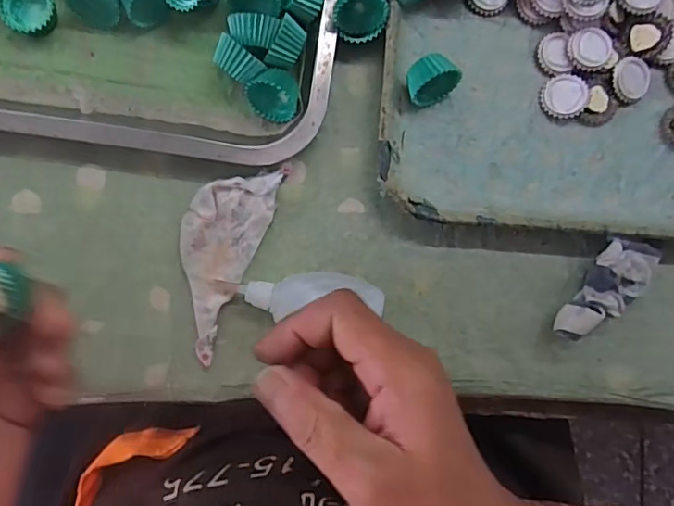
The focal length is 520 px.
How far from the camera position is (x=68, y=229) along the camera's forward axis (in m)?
0.312

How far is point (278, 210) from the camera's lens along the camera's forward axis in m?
0.326

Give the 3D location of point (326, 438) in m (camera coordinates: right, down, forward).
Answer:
(-0.005, 0.076, 0.217)

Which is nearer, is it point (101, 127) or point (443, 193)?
point (101, 127)

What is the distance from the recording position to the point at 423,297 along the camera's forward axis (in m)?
0.335

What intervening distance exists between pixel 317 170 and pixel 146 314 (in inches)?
5.49

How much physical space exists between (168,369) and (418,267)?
16.9 cm

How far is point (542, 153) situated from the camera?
0.341 meters

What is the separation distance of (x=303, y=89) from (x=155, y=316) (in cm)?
16.7

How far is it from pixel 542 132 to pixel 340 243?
0.148m

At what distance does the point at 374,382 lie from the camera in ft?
0.732

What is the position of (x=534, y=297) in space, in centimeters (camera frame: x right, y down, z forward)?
(12.5, 2.8, 34.1)

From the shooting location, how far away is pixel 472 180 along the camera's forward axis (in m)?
0.334

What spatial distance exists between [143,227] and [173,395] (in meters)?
0.105

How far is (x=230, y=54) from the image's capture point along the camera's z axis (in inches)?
11.99

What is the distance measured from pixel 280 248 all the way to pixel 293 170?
0.050 meters

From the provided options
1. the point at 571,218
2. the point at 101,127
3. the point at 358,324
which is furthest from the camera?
the point at 571,218

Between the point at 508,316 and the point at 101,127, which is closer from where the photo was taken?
the point at 101,127

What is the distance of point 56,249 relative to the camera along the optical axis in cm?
31.2

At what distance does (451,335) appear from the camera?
13.19 inches

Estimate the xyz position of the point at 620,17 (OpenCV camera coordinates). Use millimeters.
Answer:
(178, -149, 336)

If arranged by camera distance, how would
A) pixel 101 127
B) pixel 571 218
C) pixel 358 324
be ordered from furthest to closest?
pixel 571 218, pixel 101 127, pixel 358 324
